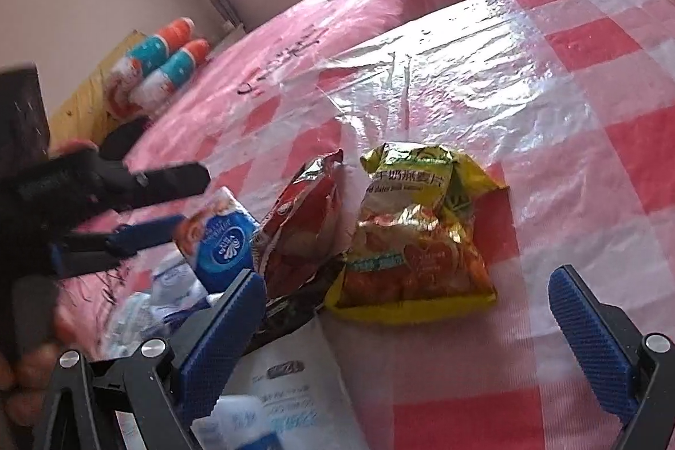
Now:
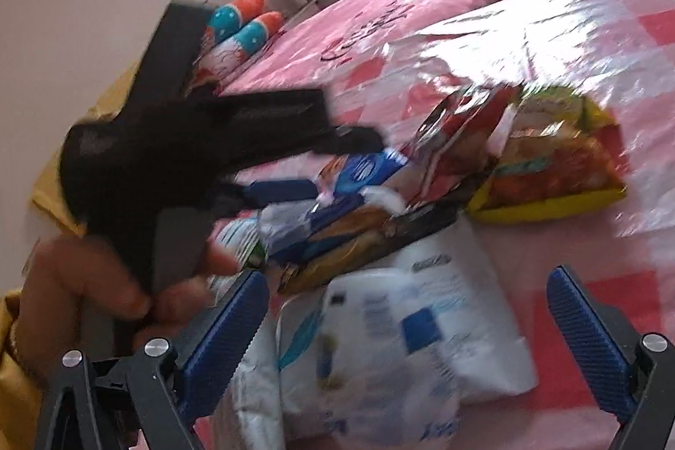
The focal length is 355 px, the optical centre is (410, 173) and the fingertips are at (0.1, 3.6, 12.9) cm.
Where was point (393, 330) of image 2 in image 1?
out of view
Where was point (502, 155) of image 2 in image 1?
[352, 246]
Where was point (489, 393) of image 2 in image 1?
out of view
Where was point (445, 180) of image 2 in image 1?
[301, 269]
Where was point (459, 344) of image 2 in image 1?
out of view
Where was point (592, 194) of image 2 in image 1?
[455, 300]
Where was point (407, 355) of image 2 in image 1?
out of view
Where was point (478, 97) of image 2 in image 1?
[321, 176]
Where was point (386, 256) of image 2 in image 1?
[242, 358]
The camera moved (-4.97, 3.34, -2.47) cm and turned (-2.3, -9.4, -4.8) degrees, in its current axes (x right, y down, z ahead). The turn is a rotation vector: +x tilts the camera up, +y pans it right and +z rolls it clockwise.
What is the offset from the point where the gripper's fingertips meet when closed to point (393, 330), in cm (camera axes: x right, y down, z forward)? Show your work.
Same point in image 1: out of view, so can't triangulate
Depth ≈ 13.0 cm
Right of the camera ≈ -0.7 cm
Down from the camera ≈ 6.2 cm
From the fingertips = (right, down, depth) − fingertips = (-0.7, 6.2, 13.0) − (0.1, 3.6, 12.9) = (-0.8, 2.6, 0.1) cm
Between the fingers? no
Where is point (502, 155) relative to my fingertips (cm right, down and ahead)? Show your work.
Same point in image 1: (352, 246)
Lens distortion: small
Corrected for the turn = (352, 246) rotated by (2.3, 9.4, 4.8) degrees = (406, 228)
Disparity in x = 406 − 502 = -96 px
Pixels from centre = 406 − 410 = -4 px
Depth = (focal length × move right − pixels from centre × move ahead) ÷ disparity = (355 × (-4.97) − (-4) × (-2.47)) ÷ (-96) = (-1764.35 − 9.88) ÷ (-96) = -1774.23 ÷ (-96) = 18.5 cm
Right of the camera = (x − centre x) × depth ÷ focal length = (502 − 410) × 18.5 ÷ 355 = 4.8 cm
Down from the camera = (y − centre y) × depth ÷ focal length = (155 − 173) × 18.5 ÷ 355 = -0.9 cm
From the fingertips = (right, down, depth) − fingertips = (4.8, -0.9, 18.5) − (0.1, 3.6, 12.9) = (4.7, -4.5, 5.6) cm
Between the fingers? no
